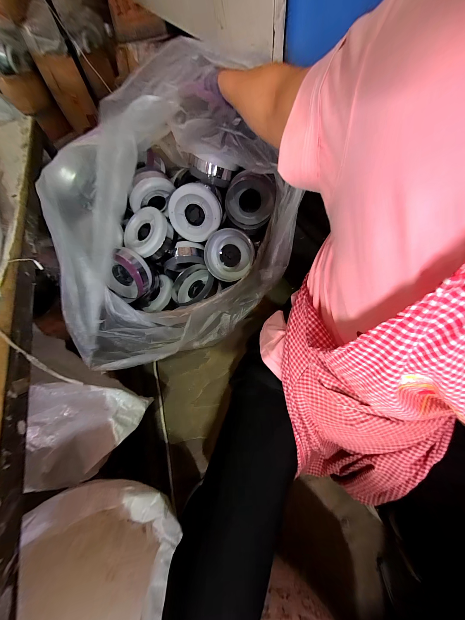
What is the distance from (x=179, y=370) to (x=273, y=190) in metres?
0.75

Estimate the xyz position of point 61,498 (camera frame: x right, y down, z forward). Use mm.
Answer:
(-342, 377, 411)

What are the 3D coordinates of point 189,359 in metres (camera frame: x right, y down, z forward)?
(-0.186, 0.215, 0.884)

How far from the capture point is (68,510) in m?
0.41

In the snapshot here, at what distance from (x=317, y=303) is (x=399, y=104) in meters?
0.22

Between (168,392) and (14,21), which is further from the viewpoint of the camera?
(14,21)

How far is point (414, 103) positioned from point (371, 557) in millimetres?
1005

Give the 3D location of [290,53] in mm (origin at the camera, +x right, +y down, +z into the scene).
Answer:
(161, -709, 567)

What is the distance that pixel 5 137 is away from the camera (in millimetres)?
678

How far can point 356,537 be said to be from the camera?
61.7 cm

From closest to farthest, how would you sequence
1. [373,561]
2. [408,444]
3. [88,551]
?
[408,444]
[88,551]
[373,561]

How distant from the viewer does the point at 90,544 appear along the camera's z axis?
1.568 ft

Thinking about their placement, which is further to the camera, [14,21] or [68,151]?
[14,21]

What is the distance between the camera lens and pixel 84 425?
1.628 feet

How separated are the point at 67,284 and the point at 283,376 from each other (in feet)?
1.71

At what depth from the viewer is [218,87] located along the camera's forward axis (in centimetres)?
44.1

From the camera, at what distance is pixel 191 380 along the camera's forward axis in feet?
2.77

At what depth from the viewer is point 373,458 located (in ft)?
1.20

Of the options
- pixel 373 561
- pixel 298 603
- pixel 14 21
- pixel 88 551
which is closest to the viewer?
pixel 298 603

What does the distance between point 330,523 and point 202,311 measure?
2.566ft

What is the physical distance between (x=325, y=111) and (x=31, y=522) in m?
0.74

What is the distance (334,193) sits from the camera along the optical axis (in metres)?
0.20

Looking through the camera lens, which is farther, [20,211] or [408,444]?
[20,211]
